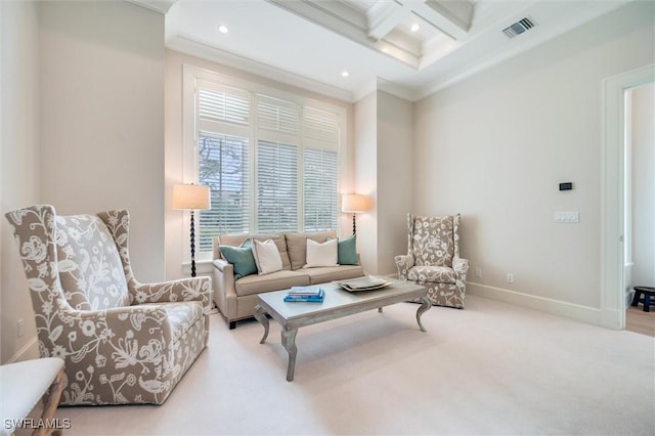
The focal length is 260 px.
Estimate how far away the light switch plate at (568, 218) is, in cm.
288.5
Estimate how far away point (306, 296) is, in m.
2.100
